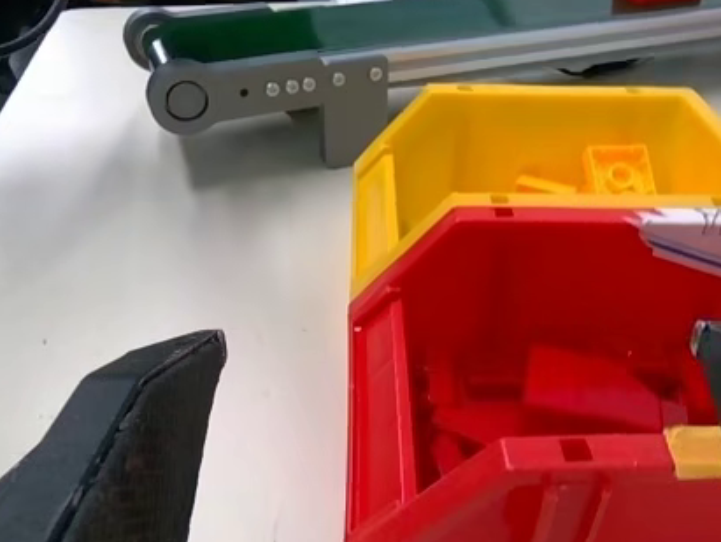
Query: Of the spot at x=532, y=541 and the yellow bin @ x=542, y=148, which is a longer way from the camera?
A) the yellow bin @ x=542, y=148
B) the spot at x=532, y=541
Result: A
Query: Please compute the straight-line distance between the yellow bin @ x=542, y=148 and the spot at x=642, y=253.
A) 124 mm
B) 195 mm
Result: A
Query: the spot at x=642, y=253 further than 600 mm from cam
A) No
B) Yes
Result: A
